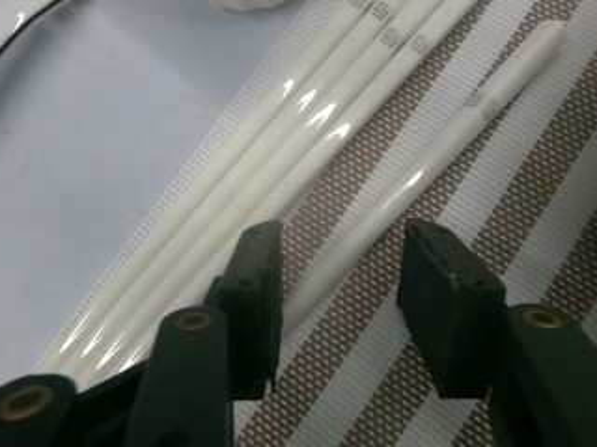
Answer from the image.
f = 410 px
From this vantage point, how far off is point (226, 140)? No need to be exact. Depth: 12cm.
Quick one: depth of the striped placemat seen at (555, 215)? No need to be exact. It's roughly 11cm from the lens.
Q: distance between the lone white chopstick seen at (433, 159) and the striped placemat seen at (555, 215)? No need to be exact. I'd say 4cm.
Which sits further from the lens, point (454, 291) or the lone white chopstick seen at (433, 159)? The lone white chopstick seen at (433, 159), it's more distant.
